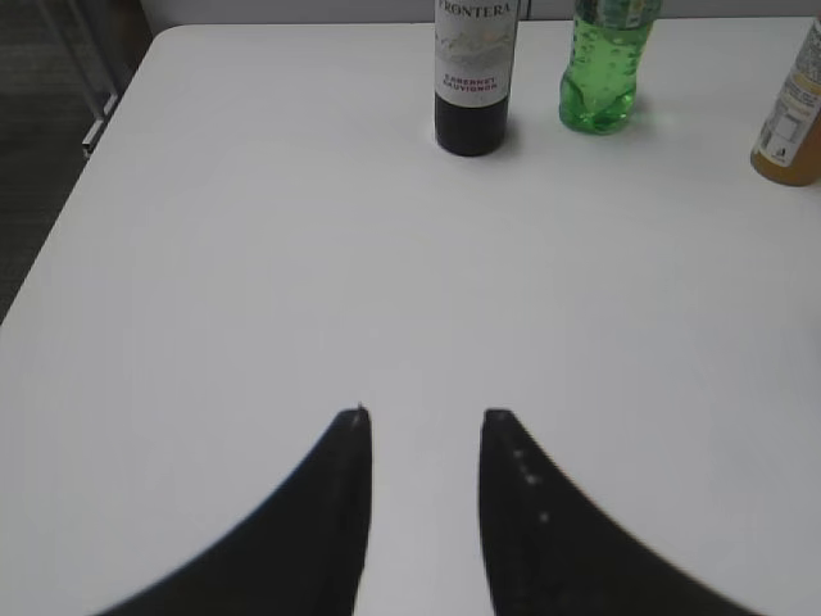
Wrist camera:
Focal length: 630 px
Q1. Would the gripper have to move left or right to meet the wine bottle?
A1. Right

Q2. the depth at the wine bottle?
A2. About 50cm

